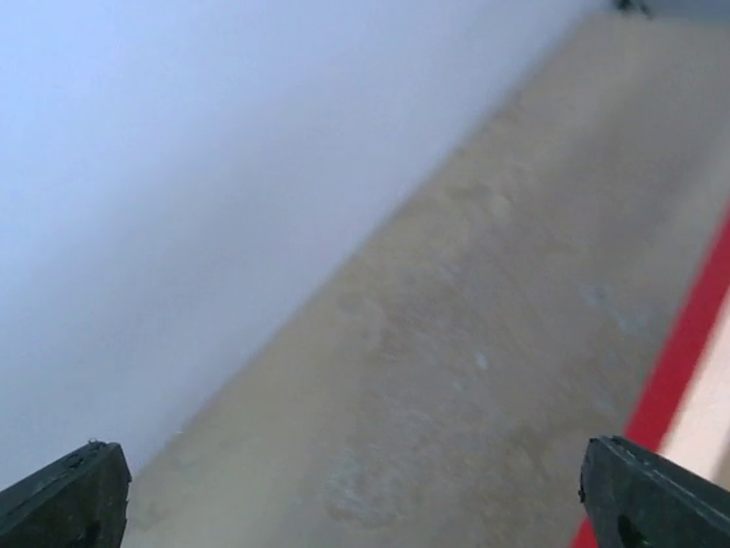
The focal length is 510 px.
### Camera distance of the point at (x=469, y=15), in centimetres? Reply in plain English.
The estimated depth of the point at (x=469, y=15) from the camera is 52.8 centimeters.

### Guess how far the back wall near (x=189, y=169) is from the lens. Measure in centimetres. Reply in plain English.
Along the camera's viewing axis, the back wall near (x=189, y=169) is 38.4 centimeters out.

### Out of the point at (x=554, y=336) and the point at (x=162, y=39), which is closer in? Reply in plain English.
When the point at (x=554, y=336) and the point at (x=162, y=39) are compared by distance to the camera, the closer is the point at (x=162, y=39).

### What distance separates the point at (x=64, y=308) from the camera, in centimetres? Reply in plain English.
From where the picture was taken, the point at (x=64, y=308) is about 36.1 centimeters away.

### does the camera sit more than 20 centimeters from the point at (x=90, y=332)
Yes

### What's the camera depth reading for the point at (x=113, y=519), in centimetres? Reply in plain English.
Seen from the camera, the point at (x=113, y=519) lies at a depth of 8.8 centimeters.

